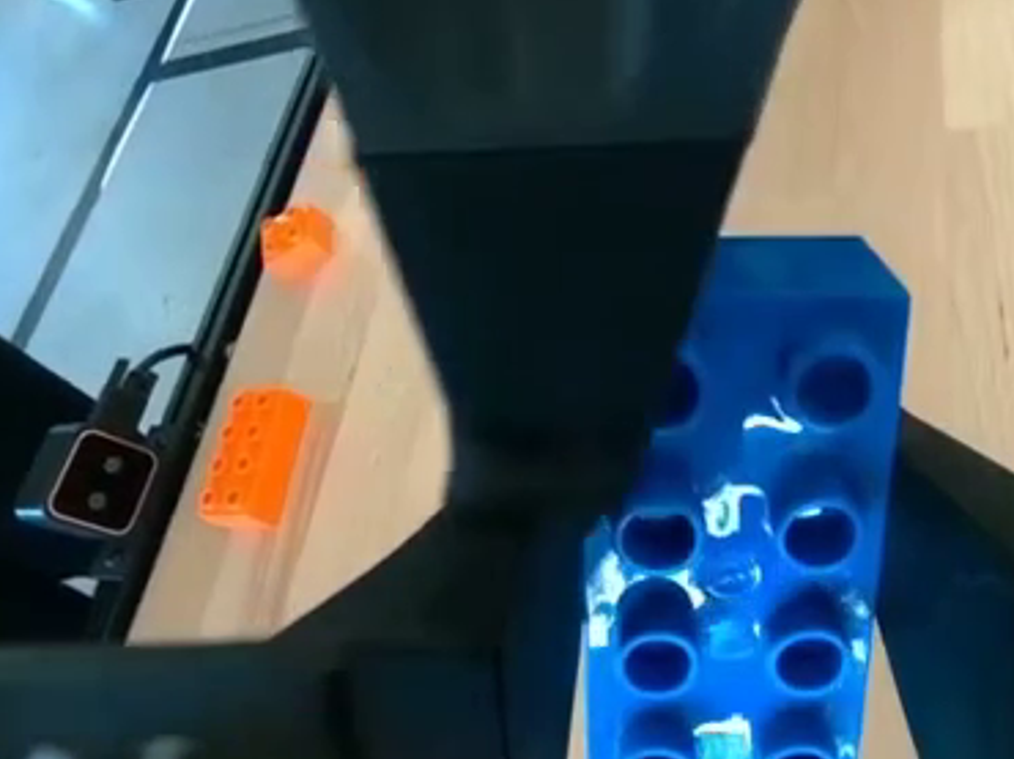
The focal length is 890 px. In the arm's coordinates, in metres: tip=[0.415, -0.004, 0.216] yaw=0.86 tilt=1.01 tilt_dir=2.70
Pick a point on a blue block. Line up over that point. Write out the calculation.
Blue block: at (744, 541)
Going straight down, the gripper lands at: (723, 453)
Error right in the image ≈ 0.005 m
Error up in the image ≈ -0.015 m
Image right, in the arm's axes = (cos(yaw), sin(yaw)) = (cos(0.86), sin(0.86)) = (0.652, 0.758)
Image up, in the arm's axes = (-sin(yaw), cos(yaw)) = (-0.758, 0.652)
Move = error right × image right + error up × image up = 0.005 × (0.652, 0.758) + (-0.015) × (-0.758, 0.652) = (0.015, -0.006) m
New position = tip + move = (0.415, -0.004) + (0.015, -0.006) = (0.430, -0.010) m
Length of the move = √(0.015² + (-0.006)²) = 0.016 m
Lined up to begin with (within 0.02 m)? 0.016 < 0.02, so yes
